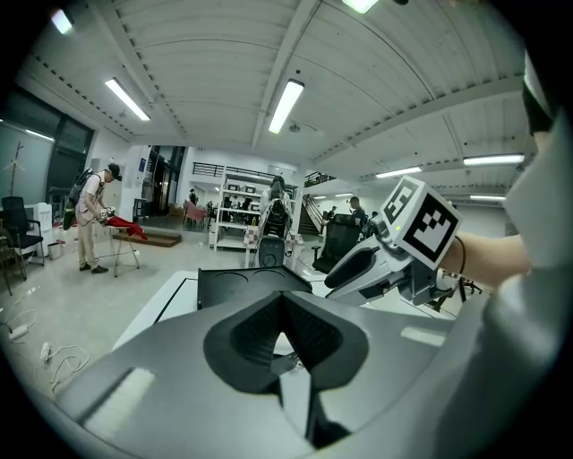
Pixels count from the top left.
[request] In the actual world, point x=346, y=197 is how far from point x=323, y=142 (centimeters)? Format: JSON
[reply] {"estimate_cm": 234.1}
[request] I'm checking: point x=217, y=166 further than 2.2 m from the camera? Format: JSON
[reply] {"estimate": true}
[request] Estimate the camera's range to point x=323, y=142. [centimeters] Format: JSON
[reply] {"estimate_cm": 286.2}
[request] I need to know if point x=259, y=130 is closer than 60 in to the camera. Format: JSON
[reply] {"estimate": false}
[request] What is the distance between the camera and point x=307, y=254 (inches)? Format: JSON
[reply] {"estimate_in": 141.7}
